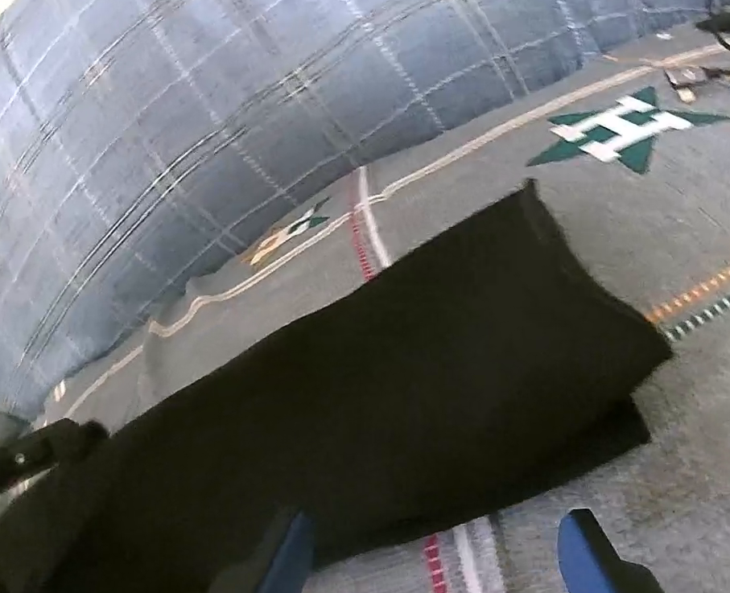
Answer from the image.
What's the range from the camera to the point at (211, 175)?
45.0 cm.
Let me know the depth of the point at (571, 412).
11.7 cm.
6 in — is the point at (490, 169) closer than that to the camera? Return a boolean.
False
